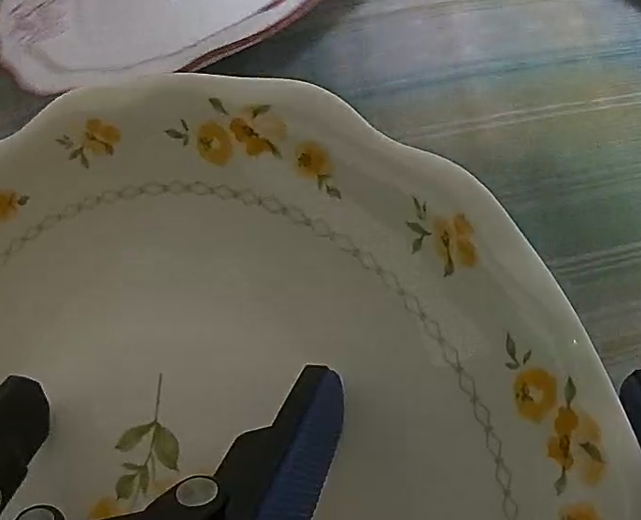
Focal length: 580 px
In camera coordinates, the surface at (349, 343) has a depth of 12.7 centimeters.
The 3D distance between the surface at (97, 472) and the surface at (349, 343) comes to 7.8 centimeters.
Along the camera's viewing axis, the surface at (600, 290) is 14.6 centimeters out.
